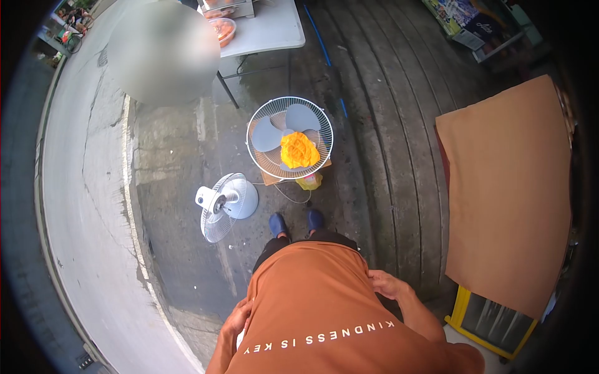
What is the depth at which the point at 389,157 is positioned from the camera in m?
1.326

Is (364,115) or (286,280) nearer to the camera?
(286,280)

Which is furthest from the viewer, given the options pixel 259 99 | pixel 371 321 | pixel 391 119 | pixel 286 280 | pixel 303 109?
pixel 259 99

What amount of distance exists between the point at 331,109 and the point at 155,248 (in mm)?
2086

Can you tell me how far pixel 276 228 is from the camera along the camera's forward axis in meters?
1.347

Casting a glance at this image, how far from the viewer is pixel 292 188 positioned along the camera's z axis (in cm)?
141.8

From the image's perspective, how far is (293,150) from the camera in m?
0.906

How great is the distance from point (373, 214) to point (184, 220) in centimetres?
155.1

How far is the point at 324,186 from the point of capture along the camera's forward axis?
143.5 cm

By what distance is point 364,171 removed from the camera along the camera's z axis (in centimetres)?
137.5

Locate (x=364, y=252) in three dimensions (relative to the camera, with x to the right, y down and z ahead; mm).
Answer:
(582, 535, 1382)

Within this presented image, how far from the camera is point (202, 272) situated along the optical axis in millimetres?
1450

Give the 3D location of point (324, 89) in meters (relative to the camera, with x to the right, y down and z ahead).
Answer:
(0.273, -0.784, 1.431)

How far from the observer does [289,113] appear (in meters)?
0.923

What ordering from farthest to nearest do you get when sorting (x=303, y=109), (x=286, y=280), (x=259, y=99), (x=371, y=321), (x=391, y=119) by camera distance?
(x=259, y=99), (x=391, y=119), (x=303, y=109), (x=286, y=280), (x=371, y=321)

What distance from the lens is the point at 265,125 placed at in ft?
3.010

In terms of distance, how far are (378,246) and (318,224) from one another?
53.5cm

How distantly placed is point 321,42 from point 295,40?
0.950 metres

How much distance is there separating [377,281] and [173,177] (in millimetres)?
1696

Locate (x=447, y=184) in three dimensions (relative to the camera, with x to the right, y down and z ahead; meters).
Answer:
(1.283, -0.006, 1.186)

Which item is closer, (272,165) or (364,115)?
(272,165)

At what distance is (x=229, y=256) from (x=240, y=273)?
171mm

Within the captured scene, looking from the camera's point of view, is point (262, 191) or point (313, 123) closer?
point (313, 123)
